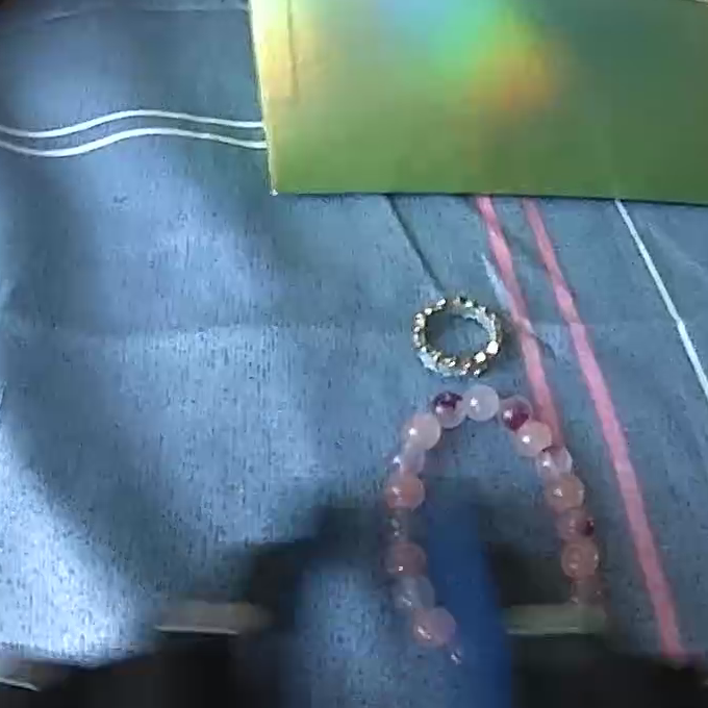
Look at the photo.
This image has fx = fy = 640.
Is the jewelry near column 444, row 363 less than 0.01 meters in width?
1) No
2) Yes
1
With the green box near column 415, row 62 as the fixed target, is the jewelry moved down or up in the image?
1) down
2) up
2
